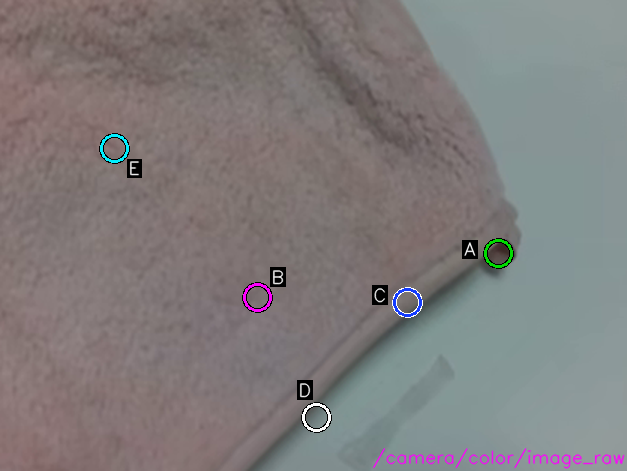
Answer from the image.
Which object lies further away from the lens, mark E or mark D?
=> The farther one is mark D.
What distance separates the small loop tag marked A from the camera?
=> I'd say 25 cm.
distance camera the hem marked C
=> Looks like 23 cm.
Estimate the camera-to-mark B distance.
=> Its depth is about 22 cm.
